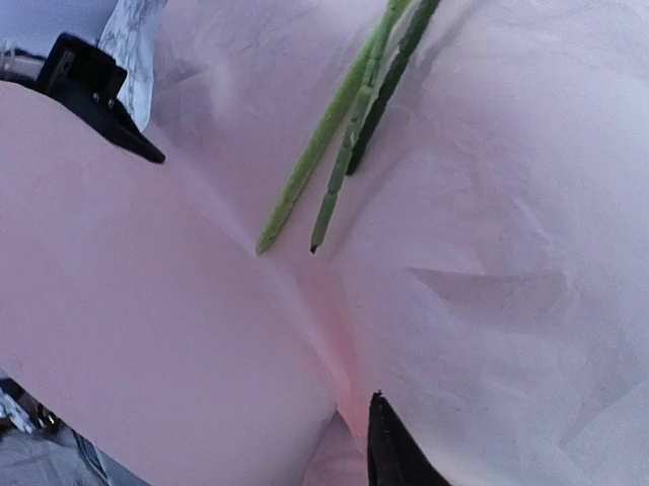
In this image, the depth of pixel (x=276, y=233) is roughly 6.7 inches.
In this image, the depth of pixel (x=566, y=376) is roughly 3.5 inches.
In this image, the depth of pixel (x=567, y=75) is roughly 3.4 inches.
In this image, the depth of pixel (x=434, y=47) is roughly 4.6 inches.
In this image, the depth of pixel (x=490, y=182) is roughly 4.2 inches.
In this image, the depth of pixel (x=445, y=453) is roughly 4.5 inches.
